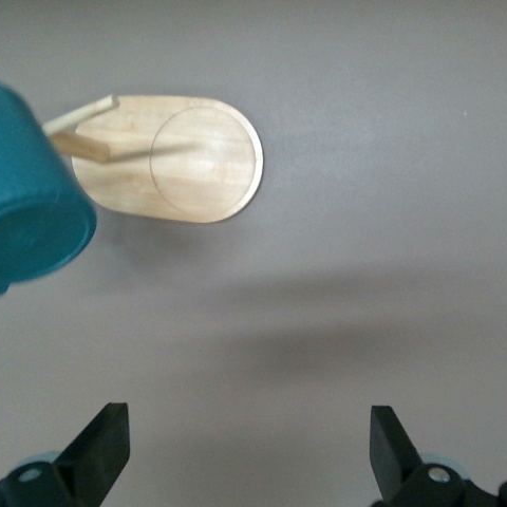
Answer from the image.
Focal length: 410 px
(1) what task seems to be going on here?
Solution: it looks like the robot may be working with a teal cup and a wooden peg stand, maybe hanging the cup on it or taking it off.
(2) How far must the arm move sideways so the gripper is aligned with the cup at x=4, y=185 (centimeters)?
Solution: left by 12.4 cm
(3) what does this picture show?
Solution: a wrist camera view of a gray surface with a teal cup-like container at the left edge, next to a rounded wooden base with pegs sticking up, and two black gripper fingers at the bottom.
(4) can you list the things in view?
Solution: a teal cup-like container, a light wooden stand with pegs, two black gripper fingers and a plain gray surface.
